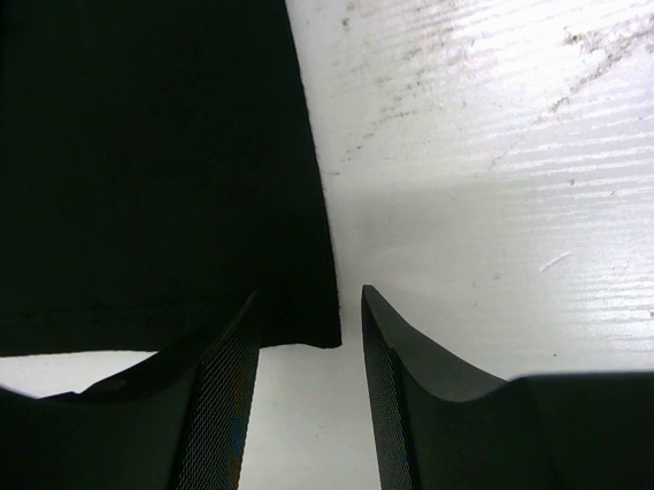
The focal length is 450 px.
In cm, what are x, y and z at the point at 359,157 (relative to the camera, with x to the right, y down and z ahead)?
(1.1, -3.0, 15.5)

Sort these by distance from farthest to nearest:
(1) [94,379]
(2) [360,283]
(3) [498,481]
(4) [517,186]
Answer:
(1) [94,379], (2) [360,283], (4) [517,186], (3) [498,481]

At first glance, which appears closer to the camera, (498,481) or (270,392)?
(498,481)

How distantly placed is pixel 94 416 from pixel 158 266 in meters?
0.154

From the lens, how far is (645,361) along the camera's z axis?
14.4 centimetres

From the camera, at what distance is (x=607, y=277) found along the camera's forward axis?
14.2 cm

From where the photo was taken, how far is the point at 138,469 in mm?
57

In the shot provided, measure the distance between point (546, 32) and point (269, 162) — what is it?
9.8cm

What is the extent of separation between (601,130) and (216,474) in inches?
5.40

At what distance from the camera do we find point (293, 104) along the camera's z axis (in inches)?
6.19

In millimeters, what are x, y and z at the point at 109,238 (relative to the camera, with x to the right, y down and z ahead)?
(-94, -3, 194)

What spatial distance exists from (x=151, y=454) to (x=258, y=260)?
4.74 inches

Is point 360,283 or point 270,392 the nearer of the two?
point 360,283

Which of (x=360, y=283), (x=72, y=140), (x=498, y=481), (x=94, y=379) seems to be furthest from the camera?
(x=94, y=379)

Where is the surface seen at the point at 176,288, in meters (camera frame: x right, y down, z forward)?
(-0.064, 0.018, 0.190)

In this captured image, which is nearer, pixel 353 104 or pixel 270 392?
pixel 353 104

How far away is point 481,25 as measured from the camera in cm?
13.5

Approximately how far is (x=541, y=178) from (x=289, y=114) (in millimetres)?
86

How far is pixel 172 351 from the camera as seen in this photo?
0.094m

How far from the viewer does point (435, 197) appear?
0.496 ft

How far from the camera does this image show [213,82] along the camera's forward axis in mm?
164

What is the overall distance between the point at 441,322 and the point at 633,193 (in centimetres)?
7.2

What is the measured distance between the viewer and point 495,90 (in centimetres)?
13.8
